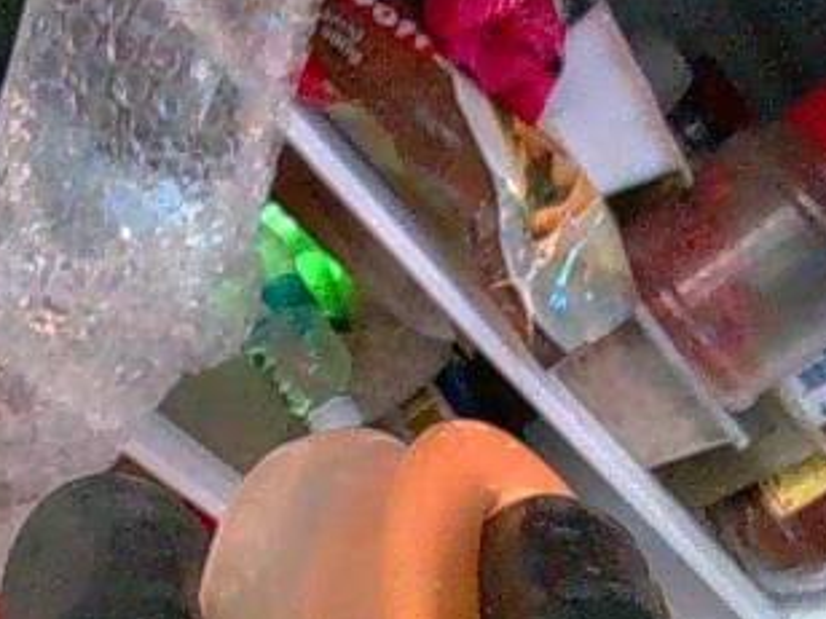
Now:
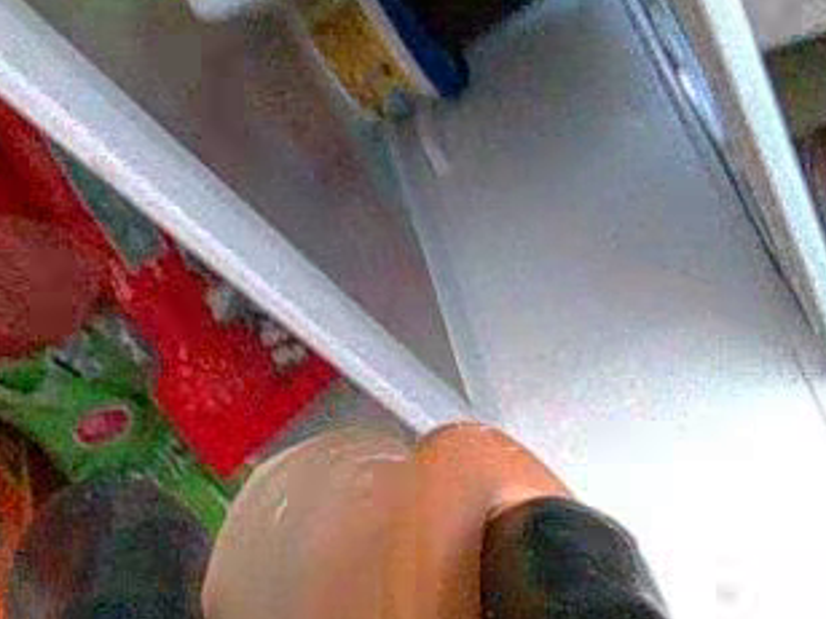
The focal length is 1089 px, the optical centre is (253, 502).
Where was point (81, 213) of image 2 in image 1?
hidden
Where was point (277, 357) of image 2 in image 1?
out of view
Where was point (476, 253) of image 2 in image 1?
hidden
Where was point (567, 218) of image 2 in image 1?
hidden
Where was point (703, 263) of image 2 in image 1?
hidden
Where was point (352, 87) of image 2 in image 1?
hidden
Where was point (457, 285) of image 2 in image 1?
hidden
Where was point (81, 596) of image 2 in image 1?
on the gripper
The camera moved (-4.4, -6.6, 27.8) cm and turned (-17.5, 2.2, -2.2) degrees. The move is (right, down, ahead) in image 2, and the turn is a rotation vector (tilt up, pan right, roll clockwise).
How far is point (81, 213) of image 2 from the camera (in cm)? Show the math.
Match in image 1: hidden, so can't triangulate
Depth by eye: about 41.3 cm
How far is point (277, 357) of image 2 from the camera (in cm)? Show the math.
Match in image 1: out of view, so can't triangulate
Depth by eye: about 46.2 cm
